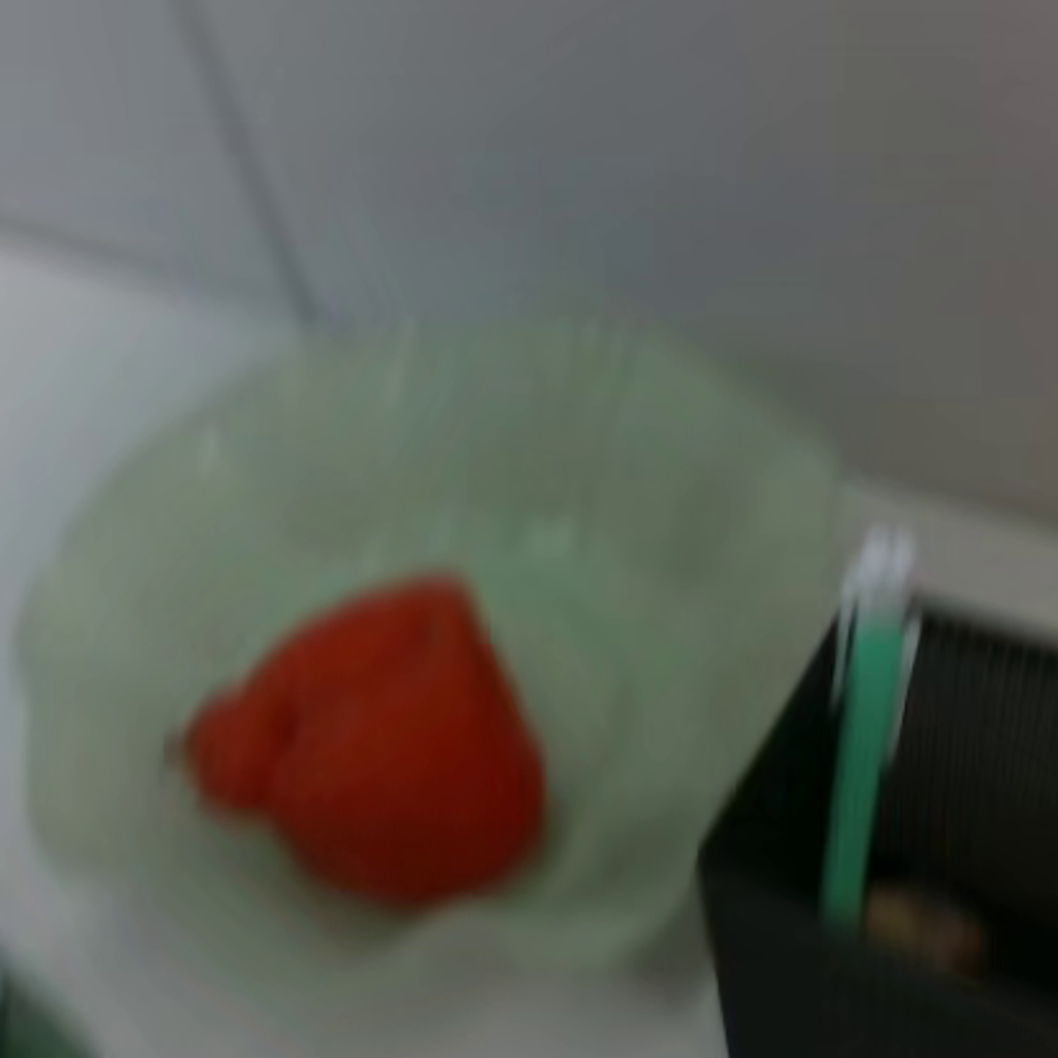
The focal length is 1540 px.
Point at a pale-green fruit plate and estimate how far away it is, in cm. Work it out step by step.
Location: (440, 453)
Opposite edges: (235, 986), (572, 324)
Size in the image = √((572 - 235)² + (986 - 324)²) = 743 px
Real size ≈ 20.4 cm
Distance = focal length · real size / size in the image = 1540 · 20.4 / 743 = 42.3 cm
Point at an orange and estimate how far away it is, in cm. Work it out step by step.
Location: (376, 744)
Opposite edges: (304, 626), (429, 904)
Size in the image = √((429 - 304)² + (904 - 626)²) = 305 px
Real size ≈ 7.5 cm
Distance = focal length · real size / size in the image = 1540 · 7.5 / 305 = 37.9 cm
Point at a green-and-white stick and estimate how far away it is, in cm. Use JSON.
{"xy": [862, 732], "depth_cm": 29.4}
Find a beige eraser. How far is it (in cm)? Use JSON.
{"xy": [926, 928], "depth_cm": 35.5}
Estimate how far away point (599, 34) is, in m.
0.38
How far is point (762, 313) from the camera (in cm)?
42.2
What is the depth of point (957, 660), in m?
0.30
